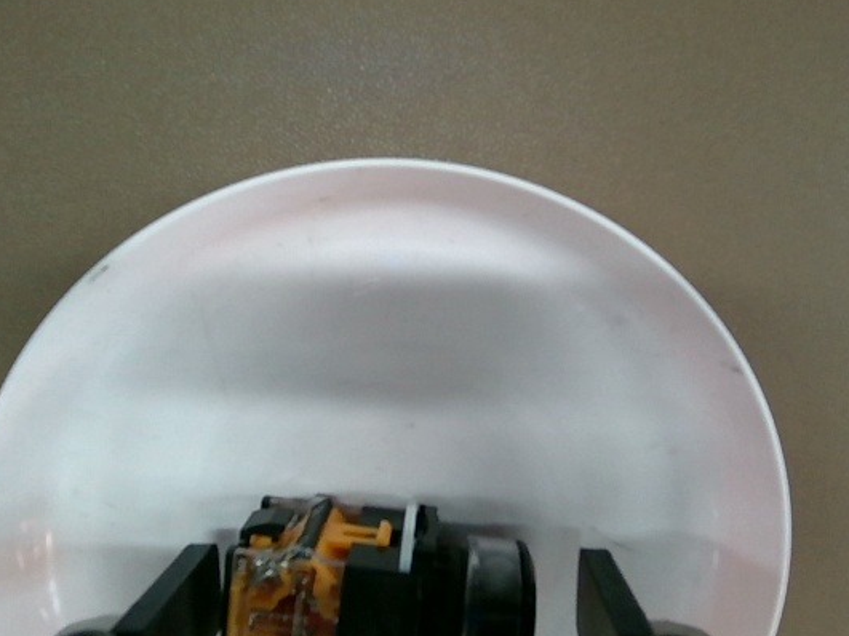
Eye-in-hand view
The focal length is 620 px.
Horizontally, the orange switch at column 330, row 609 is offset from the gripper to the left.
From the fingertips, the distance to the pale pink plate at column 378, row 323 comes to 6.6 cm.
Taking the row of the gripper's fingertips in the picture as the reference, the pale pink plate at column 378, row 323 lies above it.
